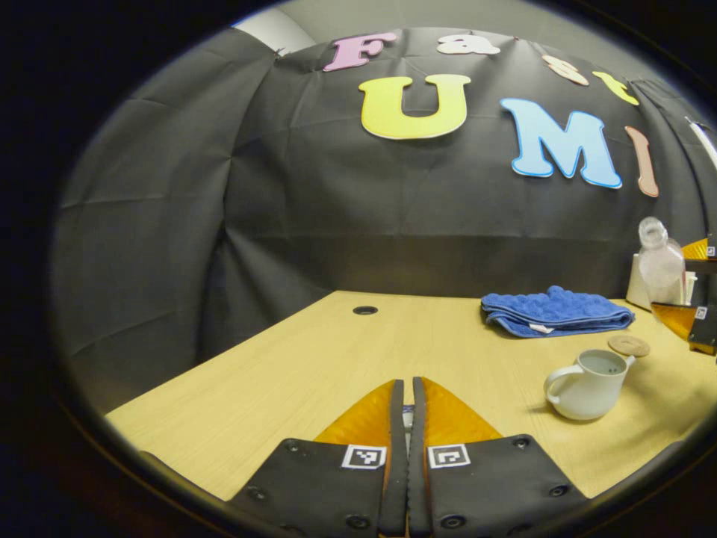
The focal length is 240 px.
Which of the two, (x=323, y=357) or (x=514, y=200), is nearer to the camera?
(x=323, y=357)

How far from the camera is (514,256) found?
511 mm

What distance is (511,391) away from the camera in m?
0.200

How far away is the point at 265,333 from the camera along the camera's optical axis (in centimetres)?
40.3

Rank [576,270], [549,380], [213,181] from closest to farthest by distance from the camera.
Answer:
1. [549,380]
2. [576,270]
3. [213,181]

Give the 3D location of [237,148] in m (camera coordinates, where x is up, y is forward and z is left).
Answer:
(0.494, 0.699, 0.476)

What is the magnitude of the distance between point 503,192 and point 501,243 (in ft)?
0.500

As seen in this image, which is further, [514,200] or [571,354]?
[514,200]

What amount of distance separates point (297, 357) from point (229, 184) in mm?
732

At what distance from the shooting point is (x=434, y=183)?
0.554 meters

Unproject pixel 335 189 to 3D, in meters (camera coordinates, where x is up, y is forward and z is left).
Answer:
(0.249, 0.632, 0.070)

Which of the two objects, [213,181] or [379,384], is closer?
[379,384]

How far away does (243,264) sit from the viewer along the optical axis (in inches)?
29.38

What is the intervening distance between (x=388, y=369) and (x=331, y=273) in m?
0.446

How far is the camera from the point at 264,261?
0.739 m

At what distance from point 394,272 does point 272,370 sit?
1.432 feet

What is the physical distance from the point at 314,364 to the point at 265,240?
1.790 feet

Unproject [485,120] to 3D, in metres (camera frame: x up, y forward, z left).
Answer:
(0.480, 0.475, -0.324)

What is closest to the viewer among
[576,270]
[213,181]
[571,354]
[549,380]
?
[549,380]

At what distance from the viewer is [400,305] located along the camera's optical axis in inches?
22.64

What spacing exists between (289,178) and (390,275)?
44.7 centimetres

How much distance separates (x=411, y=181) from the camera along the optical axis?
57.2cm

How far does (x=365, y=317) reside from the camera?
19.81 inches
